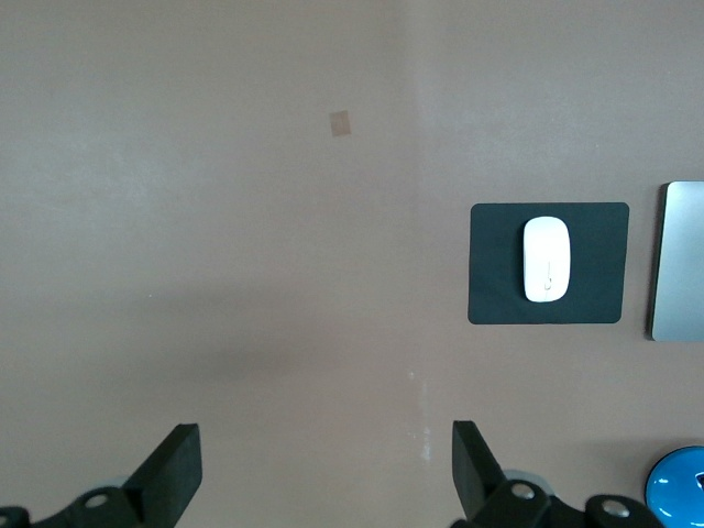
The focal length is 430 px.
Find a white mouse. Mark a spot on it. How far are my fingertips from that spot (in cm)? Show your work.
Where the fingertips would meet: at (328, 430), depth ~ 16.4 cm
White mouse: at (546, 235), depth ~ 54.4 cm
Ahead = object depth - fingertip depth = 54.4 - 16.4 = 38.0 cm
Right of the fingertips ~ 25.5 cm
Down from the fingertips ~ -10.4 cm
Straight-line distance = sqrt(ahead**2 + right**2 + down**2) = sqrt(38.0**2 + 25.5**2 + (-10.4)**2) = 46.9 cm
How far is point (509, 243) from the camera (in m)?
0.562
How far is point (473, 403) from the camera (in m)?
0.595
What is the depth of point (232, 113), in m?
0.548
